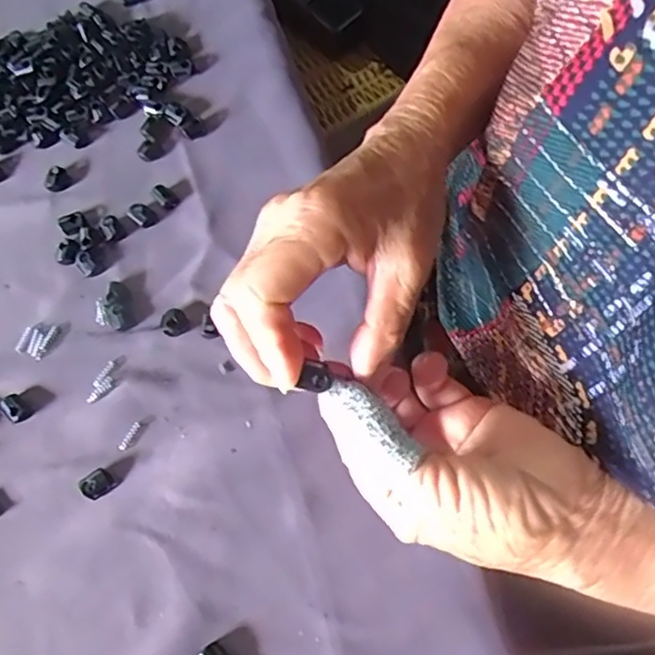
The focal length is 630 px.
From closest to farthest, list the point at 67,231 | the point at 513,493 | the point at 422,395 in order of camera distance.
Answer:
1. the point at 513,493
2. the point at 422,395
3. the point at 67,231

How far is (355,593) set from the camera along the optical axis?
0.302m

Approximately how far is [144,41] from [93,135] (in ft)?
0.241

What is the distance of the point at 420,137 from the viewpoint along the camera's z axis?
0.862 ft

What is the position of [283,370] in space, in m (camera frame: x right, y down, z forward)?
(-0.017, 0.017, 0.242)

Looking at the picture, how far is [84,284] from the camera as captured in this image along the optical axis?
14.42 inches

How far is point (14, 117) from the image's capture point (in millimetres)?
401

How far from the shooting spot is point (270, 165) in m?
0.396

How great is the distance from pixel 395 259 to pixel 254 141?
0.192 meters

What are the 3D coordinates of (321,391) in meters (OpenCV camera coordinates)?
(-0.002, 0.026, 0.255)

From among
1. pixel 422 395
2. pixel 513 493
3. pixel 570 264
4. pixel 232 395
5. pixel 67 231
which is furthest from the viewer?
pixel 67 231

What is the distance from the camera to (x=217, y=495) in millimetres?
318

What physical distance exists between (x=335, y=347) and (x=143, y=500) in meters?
0.129

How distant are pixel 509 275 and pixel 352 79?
0.525 m

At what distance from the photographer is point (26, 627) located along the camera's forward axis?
0.307 metres

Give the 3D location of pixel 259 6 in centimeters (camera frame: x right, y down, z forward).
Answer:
(-4.6, -21.8, 42.5)

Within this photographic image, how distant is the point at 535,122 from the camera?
23.9cm

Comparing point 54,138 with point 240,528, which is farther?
point 54,138

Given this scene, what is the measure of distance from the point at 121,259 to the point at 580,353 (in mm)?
259

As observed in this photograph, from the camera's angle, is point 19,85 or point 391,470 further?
point 19,85

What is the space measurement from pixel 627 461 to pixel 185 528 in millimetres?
208

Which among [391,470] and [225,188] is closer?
[391,470]

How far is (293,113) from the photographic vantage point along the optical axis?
40.6cm
